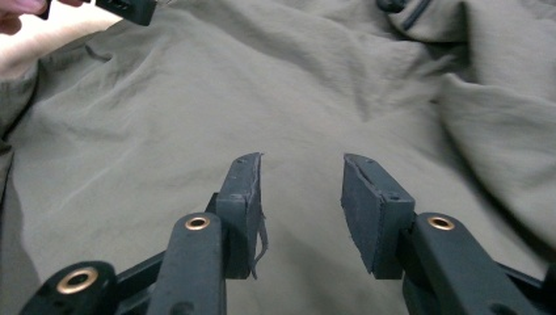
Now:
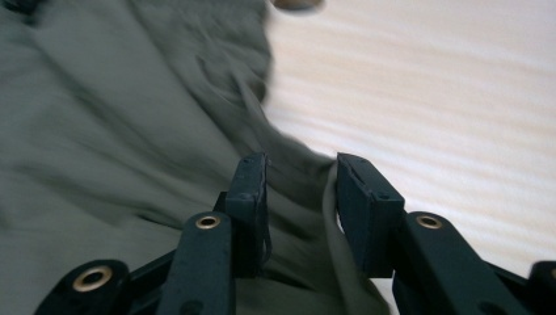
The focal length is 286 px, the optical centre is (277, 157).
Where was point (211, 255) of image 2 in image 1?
on the gripper
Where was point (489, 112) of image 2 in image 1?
out of view
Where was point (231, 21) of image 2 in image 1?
out of view
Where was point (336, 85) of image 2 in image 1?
out of view
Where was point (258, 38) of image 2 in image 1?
out of view
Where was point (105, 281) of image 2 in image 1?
on the gripper
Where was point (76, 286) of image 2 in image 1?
on the gripper
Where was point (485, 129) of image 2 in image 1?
out of view
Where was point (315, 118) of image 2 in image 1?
out of view
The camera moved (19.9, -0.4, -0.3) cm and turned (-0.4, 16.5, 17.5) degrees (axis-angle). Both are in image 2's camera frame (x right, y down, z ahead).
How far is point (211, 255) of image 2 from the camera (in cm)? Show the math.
In image 1: it moves with the camera, so can't triangulate
Depth ~ 5.8 cm
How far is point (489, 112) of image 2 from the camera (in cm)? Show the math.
In image 1: out of view, so can't triangulate
Depth ~ 18.3 cm
